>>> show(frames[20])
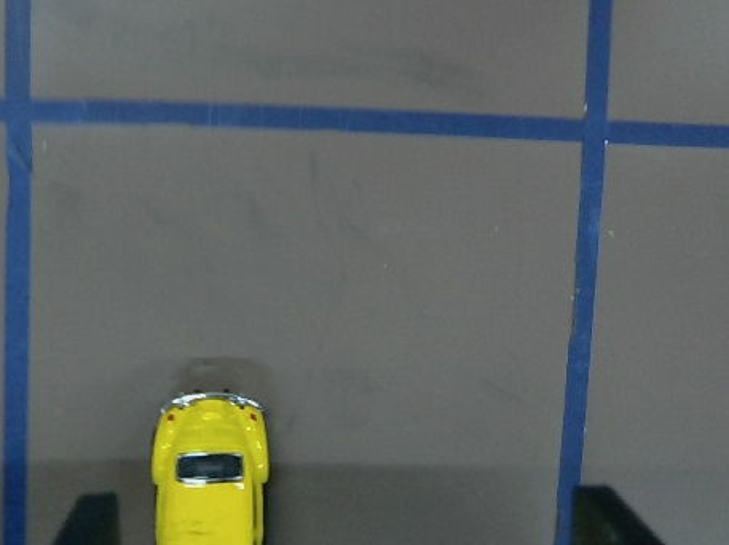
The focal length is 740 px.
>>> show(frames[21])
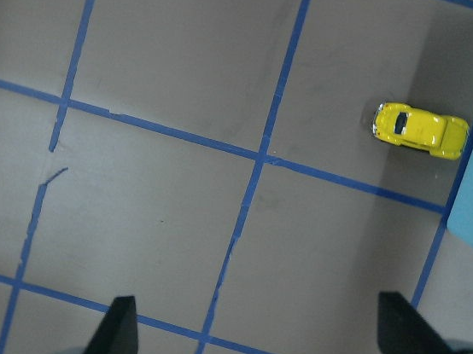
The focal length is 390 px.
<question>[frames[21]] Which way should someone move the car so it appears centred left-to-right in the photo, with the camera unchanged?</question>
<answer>left</answer>
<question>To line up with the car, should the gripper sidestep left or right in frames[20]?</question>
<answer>left</answer>
